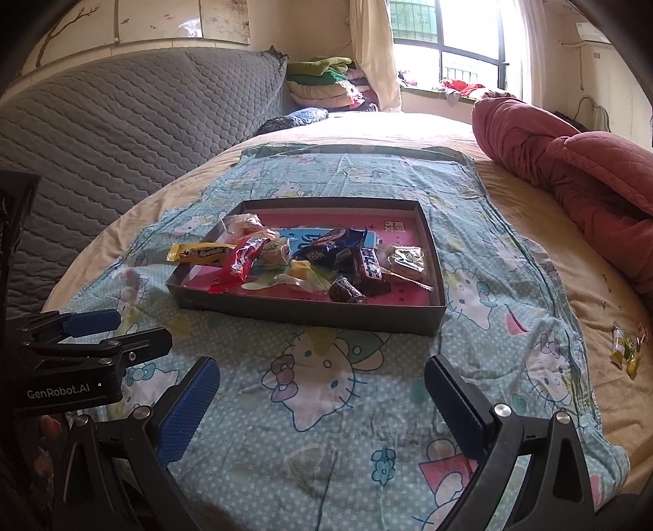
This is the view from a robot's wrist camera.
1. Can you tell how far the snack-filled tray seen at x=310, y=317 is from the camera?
230 mm
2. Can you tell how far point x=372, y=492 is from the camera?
123 mm
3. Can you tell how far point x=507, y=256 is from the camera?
294 mm
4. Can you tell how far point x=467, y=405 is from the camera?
69 mm
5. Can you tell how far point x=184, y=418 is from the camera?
71 mm
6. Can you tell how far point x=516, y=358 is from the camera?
176 mm
